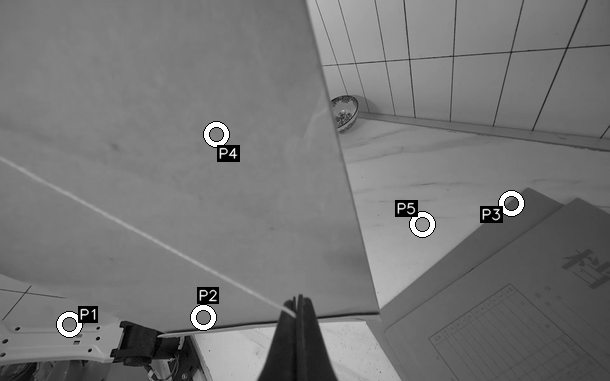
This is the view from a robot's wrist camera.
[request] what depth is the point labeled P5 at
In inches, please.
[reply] 15.8
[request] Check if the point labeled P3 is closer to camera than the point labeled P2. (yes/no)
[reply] no
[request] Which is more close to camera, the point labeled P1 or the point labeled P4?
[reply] point labeled P4
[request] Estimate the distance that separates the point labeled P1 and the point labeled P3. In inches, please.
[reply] 31.4
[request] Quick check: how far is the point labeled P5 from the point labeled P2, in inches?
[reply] 15.2
